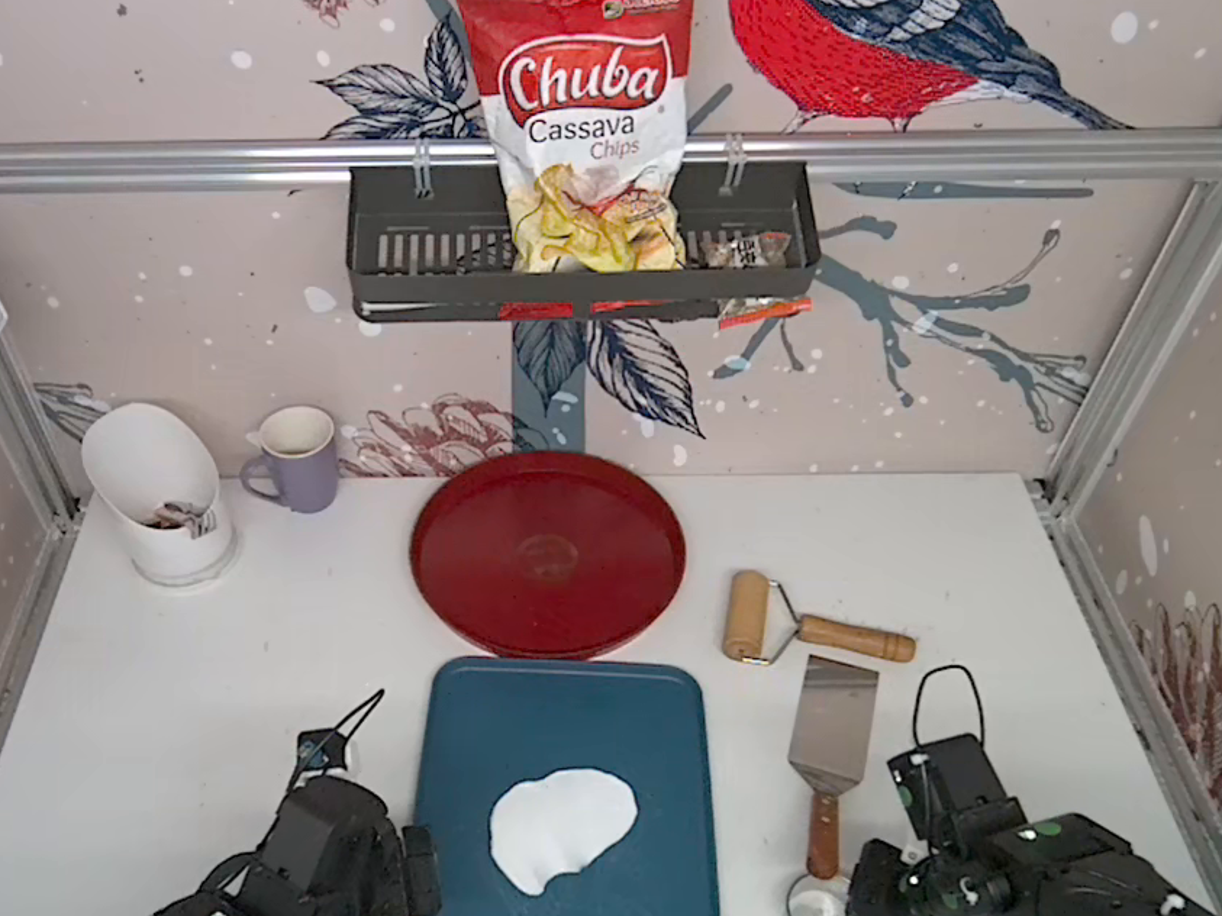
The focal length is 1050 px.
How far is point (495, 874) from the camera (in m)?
0.931
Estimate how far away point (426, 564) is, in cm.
118.2
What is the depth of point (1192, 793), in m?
1.042
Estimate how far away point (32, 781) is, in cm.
100.6
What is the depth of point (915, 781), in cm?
73.1
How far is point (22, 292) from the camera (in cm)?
108.1
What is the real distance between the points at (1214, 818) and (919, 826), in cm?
49.7
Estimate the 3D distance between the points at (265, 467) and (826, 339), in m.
0.634
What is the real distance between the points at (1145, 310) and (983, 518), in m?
0.267
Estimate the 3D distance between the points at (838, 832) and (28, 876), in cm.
71.7
